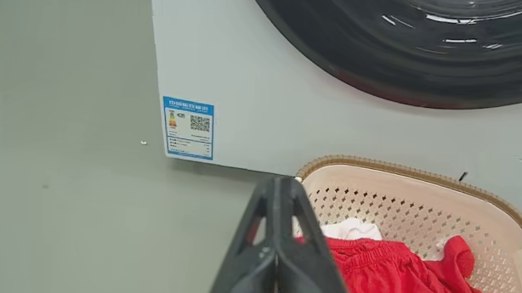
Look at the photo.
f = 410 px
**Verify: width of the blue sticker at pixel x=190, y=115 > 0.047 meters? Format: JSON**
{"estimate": true}

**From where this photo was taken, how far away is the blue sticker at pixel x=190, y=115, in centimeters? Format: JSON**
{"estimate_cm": 55.7}

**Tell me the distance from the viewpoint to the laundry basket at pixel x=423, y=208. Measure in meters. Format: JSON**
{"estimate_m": 0.529}

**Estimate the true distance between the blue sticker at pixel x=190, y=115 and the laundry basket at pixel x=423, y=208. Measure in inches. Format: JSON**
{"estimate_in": 13.1}

